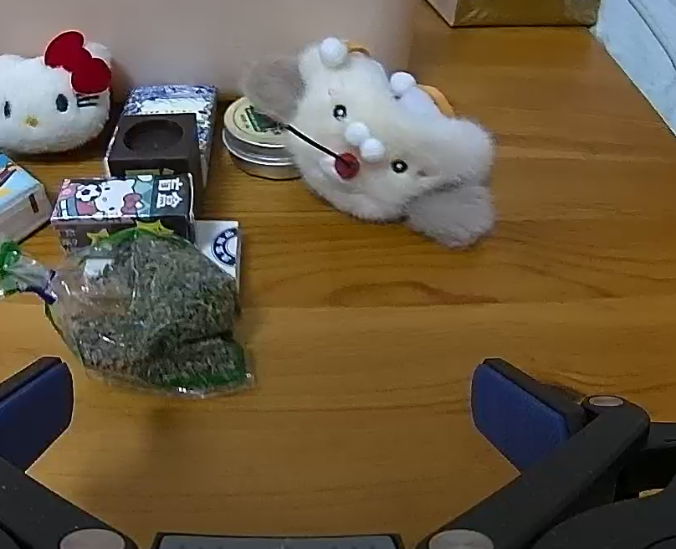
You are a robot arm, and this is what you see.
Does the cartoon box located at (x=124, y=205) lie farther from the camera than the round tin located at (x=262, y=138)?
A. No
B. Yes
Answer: A
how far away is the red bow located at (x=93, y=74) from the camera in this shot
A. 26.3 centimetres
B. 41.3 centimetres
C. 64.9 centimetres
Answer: A
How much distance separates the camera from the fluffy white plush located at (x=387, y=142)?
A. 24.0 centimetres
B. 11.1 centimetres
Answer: A
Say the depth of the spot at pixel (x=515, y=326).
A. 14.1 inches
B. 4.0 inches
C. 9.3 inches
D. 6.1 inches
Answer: C
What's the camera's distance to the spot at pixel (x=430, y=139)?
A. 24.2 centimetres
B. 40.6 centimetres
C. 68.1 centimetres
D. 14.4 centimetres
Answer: A
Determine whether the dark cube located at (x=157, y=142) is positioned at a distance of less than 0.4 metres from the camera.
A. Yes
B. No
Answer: A
